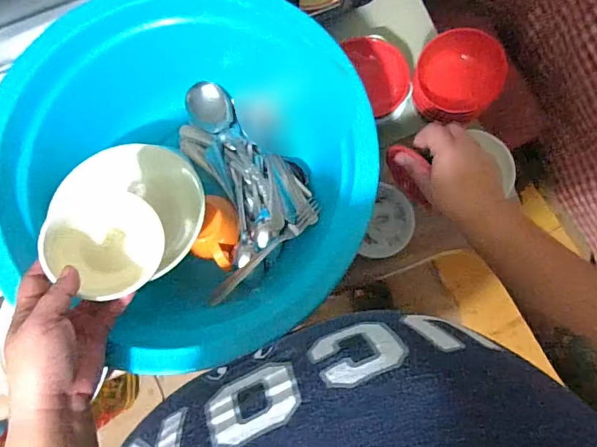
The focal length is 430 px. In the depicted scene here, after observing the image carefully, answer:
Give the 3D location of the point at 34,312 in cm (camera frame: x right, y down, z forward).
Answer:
(-20.3, 6.8, 34.3)

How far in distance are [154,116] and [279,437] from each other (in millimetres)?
474

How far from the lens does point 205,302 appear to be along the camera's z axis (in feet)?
1.75

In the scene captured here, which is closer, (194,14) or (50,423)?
(50,423)

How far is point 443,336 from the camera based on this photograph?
9.48 inches

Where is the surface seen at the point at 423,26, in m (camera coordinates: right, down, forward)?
(0.179, -0.281, 0.608)

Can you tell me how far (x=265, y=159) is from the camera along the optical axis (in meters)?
0.57

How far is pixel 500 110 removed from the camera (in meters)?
1.22

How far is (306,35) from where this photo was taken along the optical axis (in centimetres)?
44.9

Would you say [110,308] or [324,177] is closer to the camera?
[110,308]

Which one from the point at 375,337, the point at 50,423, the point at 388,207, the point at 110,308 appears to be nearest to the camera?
the point at 375,337

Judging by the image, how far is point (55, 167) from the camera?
19.84 inches

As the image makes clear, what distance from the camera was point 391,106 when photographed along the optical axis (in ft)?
1.79

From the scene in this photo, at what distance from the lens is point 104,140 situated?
21.47 inches

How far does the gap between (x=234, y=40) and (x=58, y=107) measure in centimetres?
21.3

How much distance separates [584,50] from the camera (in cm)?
86.4

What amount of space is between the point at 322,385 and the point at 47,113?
0.44 meters

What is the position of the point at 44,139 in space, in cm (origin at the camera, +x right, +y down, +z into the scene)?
(-28.1, -9.4, 48.8)

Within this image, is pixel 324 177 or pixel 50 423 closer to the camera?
pixel 50 423

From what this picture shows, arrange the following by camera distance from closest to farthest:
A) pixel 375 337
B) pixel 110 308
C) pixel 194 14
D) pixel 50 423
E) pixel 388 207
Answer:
pixel 375 337, pixel 50 423, pixel 110 308, pixel 194 14, pixel 388 207

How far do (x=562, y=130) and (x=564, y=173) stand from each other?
11.6 centimetres

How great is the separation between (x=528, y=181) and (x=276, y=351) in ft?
3.94

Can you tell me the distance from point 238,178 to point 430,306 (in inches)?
32.35
